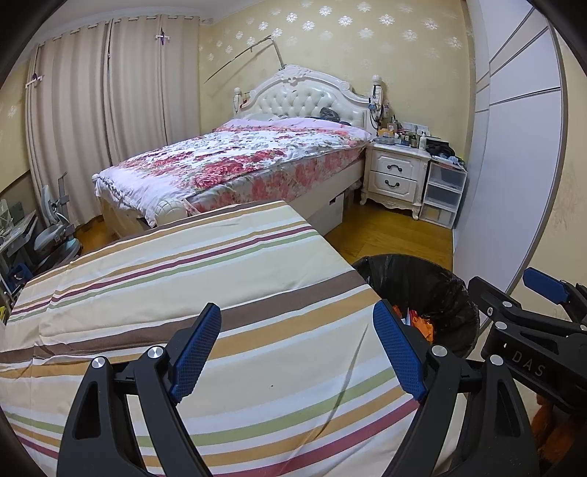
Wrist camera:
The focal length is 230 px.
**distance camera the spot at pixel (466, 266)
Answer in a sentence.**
From where the picture was taken, the spot at pixel (466, 266) is about 35.3 inches away.

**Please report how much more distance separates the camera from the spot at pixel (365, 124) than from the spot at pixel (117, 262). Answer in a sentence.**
The additional distance from the camera to the spot at pixel (365, 124), beyond the spot at pixel (117, 262), is 60.5 inches.

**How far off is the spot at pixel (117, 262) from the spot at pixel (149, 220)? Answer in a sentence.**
The Euclidean distance from the spot at pixel (149, 220) to the spot at pixel (117, 262) measures 10.1 inches.

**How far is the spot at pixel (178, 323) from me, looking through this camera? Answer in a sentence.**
Looking through the camera, the spot at pixel (178, 323) is about 9.0 inches away.

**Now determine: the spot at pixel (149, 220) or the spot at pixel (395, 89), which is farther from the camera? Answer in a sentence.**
Of the spot at pixel (149, 220) and the spot at pixel (395, 89), the camera is farther from the spot at pixel (395, 89).

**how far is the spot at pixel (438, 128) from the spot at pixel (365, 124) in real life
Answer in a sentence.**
The real-world distance between the spot at pixel (365, 124) and the spot at pixel (438, 128) is approximately 28.4 inches.

